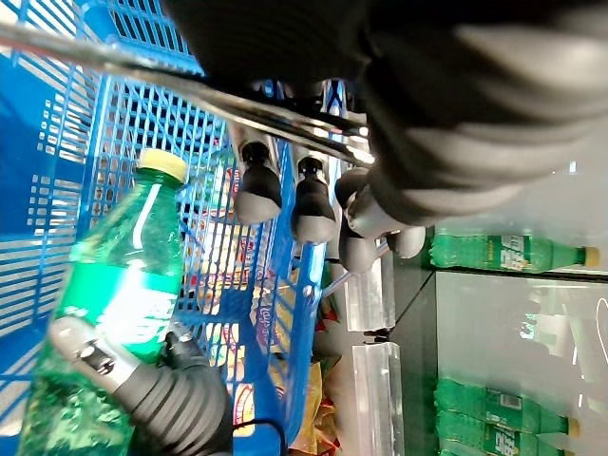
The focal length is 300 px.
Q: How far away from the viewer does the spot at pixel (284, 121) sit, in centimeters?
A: 10.2 centimeters
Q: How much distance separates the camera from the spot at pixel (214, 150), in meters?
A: 0.409 meters
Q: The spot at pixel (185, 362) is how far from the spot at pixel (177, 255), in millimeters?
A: 69 millimeters
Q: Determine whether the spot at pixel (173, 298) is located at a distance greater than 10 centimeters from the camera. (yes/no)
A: yes
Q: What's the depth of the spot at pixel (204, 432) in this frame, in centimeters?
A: 16.7 centimeters
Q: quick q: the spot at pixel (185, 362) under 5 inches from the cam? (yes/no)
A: no
